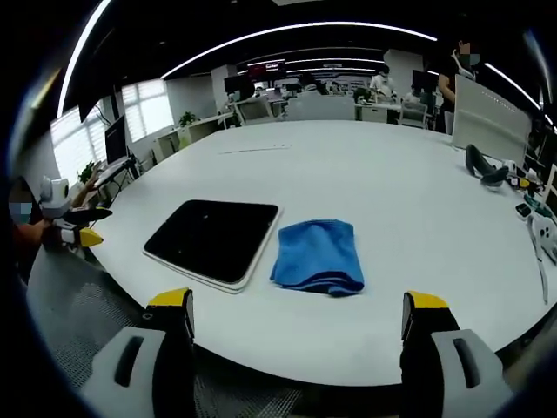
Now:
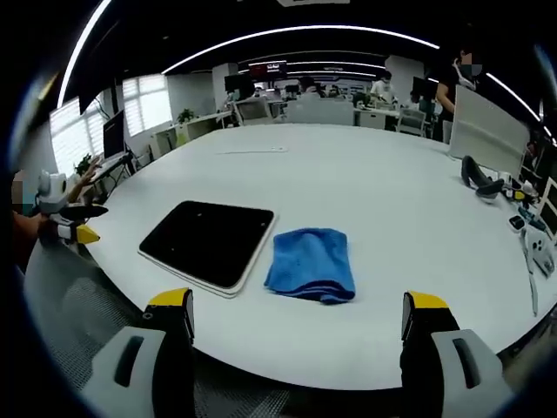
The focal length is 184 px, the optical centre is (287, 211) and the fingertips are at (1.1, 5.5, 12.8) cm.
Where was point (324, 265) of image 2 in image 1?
[330, 256]
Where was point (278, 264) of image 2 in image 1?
[283, 257]
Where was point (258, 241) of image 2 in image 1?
[262, 236]
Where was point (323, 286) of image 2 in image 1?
[330, 278]
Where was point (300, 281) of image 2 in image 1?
[307, 274]
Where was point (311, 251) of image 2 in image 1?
[317, 243]
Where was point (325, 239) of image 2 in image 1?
[331, 230]
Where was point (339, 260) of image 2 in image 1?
[346, 251]
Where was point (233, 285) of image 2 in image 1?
[238, 280]
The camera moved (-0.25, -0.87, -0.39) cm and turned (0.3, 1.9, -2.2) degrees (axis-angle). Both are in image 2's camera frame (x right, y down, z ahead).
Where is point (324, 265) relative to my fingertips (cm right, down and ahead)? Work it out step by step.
Same point in image 1: (330, 256)
Lens distortion: small
With the camera's turn undone = (330, 256) rotated by (-0.3, -1.9, 2.2) degrees = (322, 258)
Disparity in y = 258 − 265 = -7 px, too small to triangulate
Depth by eye ≈ 19.5 cm
Right of the camera ≈ 4.0 cm
Down from the camera ≈ 5.9 cm
Offset = (right, down, depth) − fingertips = (4.0, 5.9, 19.5) − (1.1, 5.5, 12.8) = (2.9, 0.4, 6.7) cm
Between the fingers? no
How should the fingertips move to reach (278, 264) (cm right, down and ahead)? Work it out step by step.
Same point in image 1: (283, 257)
Lens distortion: small
With the camera's turn undone = (283, 257) rotated by (-0.3, -1.9, 2.2) degrees = (275, 258)
Disparity in y = 258 − 264 = -6 px, too small to triangulate
Depth by eye ≈ 22.0 cm
Right of the camera ≈ -1.2 cm
Down from the camera ≈ 6.5 cm
Offset = (right, down, depth) − fingertips = (-1.2, 6.5, 22.0) − (1.1, 5.5, 12.8) = (-2.3, 1.0, 9.2) cm
Between the fingers? no
